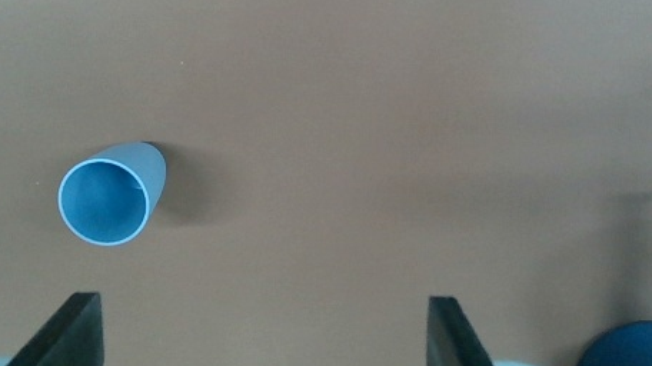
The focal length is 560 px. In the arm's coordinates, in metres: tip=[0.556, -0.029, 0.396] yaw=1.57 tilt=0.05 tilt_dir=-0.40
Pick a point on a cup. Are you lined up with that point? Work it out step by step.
Cup: at (110, 192)
Where the gripper would land: (300, 102)
Offset right in the picture ≈ -0.184 m
Offset up in the picture ≈ -0.081 m
Picture right, in the arm's axes = (cos(yaw), sin(yaw)) = (cos(1.57), sin(1.57)) = (0.001, 1.000)
Picture up, in the arm's axes = (-sin(yaw), cos(yaw)) = (-1.000, 0.001)
Move = offset right * picture right + offset up * picture up = -0.184 * (0.001, 1.000) + (-0.081) * (-1.000, 0.001) = (0.081, -0.184) m
Goal = tip + move = (0.556, -0.029) + (0.081, -0.184) = (0.637, -0.213) m
Length of the move = sqrt(0.081^2 + (-0.184)^2) = 0.201 m
Lined up (within 0.02 m)? 0.201 >= 0.02, so no
